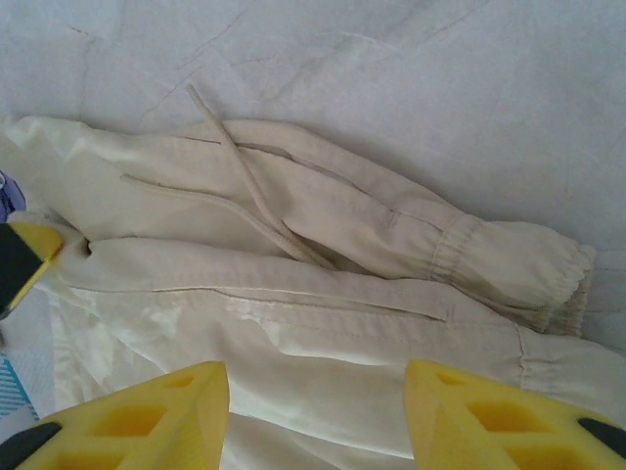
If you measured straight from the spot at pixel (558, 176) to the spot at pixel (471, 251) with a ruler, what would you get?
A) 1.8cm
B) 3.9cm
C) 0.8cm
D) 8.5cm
B
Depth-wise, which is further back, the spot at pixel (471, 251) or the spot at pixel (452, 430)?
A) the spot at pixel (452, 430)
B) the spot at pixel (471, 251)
B
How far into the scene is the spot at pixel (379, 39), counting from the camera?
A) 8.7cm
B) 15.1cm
B
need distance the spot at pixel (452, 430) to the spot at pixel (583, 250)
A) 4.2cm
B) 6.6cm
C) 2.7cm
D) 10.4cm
D
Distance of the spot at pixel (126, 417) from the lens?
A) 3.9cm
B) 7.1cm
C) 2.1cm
B
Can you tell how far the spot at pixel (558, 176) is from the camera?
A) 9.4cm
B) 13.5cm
B
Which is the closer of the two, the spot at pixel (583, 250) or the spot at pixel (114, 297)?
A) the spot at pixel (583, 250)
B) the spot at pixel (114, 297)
A
